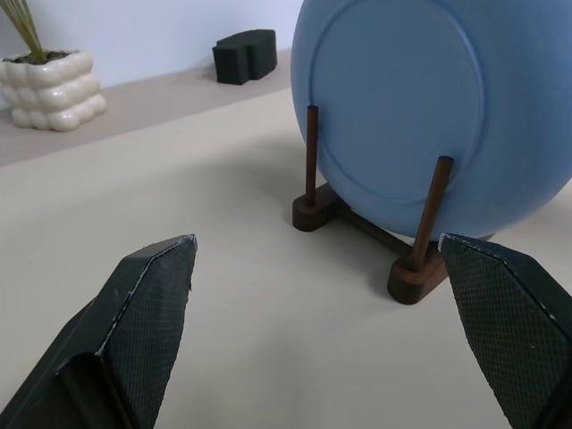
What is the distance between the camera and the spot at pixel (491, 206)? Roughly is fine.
0.18 m.
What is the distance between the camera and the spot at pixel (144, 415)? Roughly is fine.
0.07 m.
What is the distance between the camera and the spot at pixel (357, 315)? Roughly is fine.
0.21 m.
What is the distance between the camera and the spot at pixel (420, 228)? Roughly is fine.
0.20 m.
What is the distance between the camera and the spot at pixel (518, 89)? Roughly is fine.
0.14 m.
